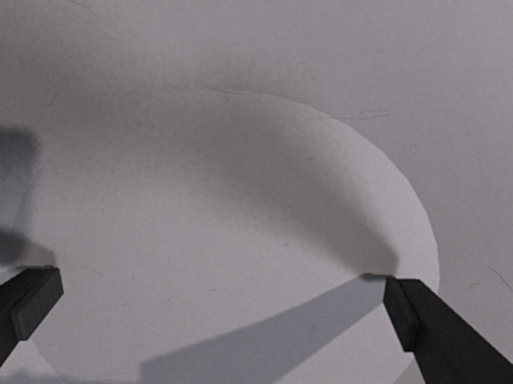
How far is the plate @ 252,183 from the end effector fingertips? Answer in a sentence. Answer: The distance from the fingertips to the plate @ 252,183 is 0.027 m.
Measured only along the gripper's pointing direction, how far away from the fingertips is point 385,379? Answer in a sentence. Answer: The approach depth from the fingertips to point 385,379 is about 0.006 m.
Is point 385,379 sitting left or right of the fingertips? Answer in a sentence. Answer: In this image, point 385,379 sits on the gripper's right.
